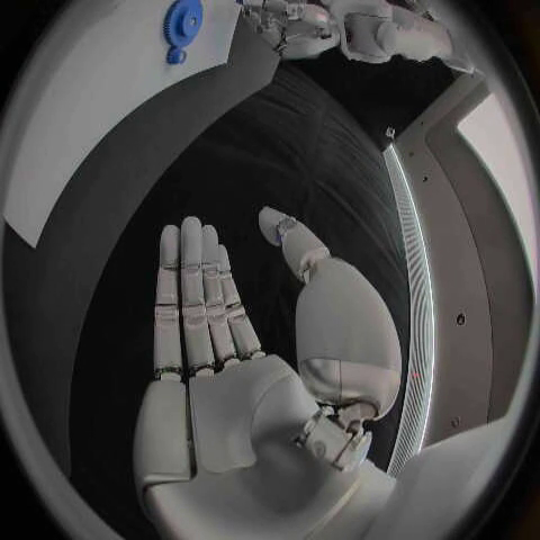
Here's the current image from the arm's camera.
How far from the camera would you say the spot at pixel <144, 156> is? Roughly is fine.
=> 0.17 metres
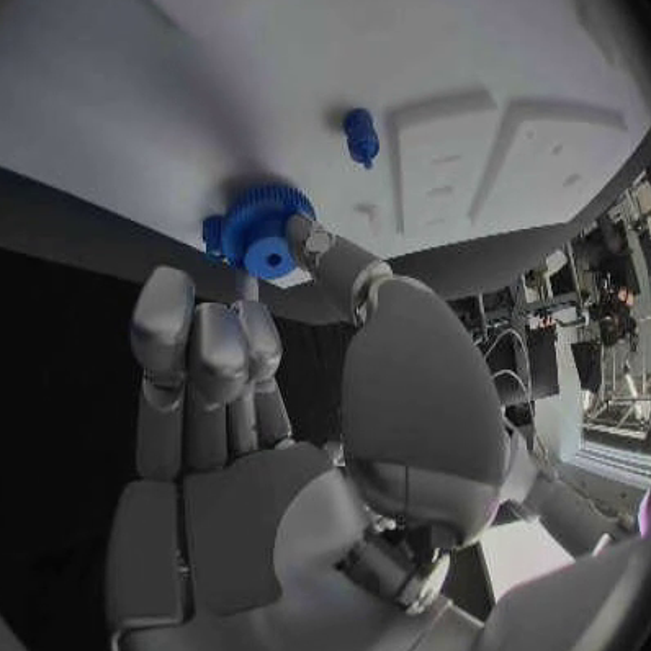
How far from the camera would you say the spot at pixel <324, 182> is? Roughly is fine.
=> 0.12 metres
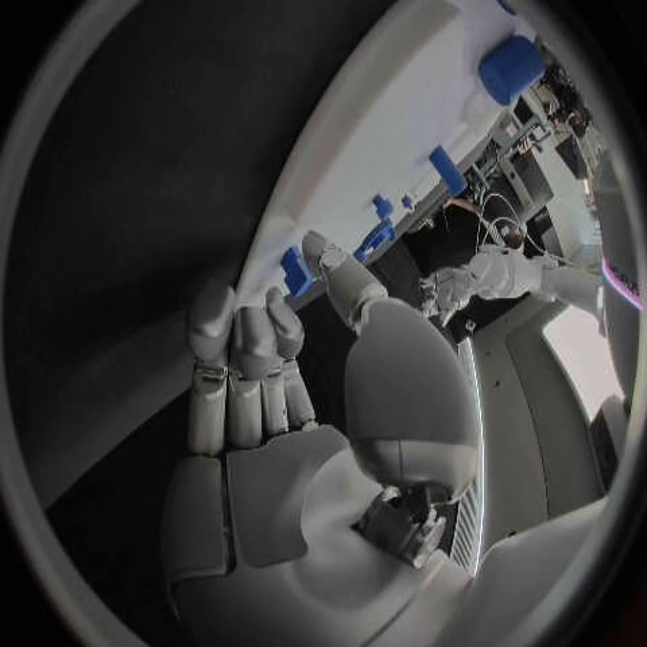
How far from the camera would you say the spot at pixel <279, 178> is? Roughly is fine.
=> 0.07 metres
